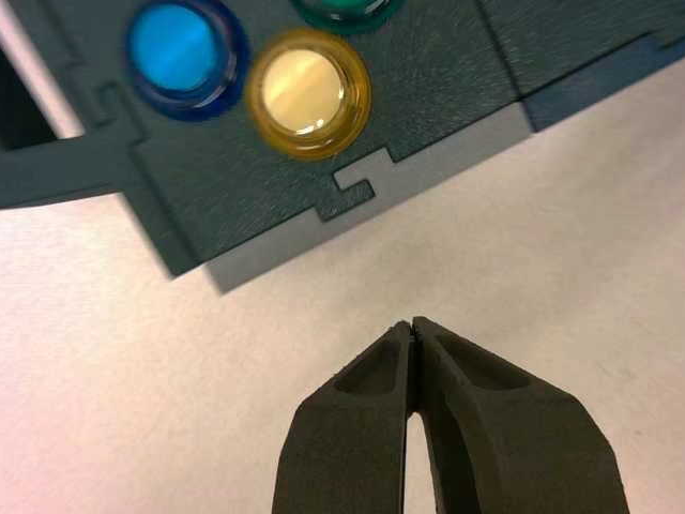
the depth at pixel (96, 399)? A rough figure will do.
Answer: 254 millimeters
I'd like to know which is nearer the camera: pixel (599, 135) or pixel (124, 422).
Answer: pixel (599, 135)
If I'm looking through this camera, how far away is pixel (524, 165)? A rough figure will do.
Answer: 211 millimeters
I need the actual distance from pixel (124, 422) to pixel (96, 399), not the on-screen one. A rough figure will do.
Answer: 19 millimeters
What's the distance from my viewpoint to pixel (543, 293)? A rough figure will do.
Answer: 220 millimeters
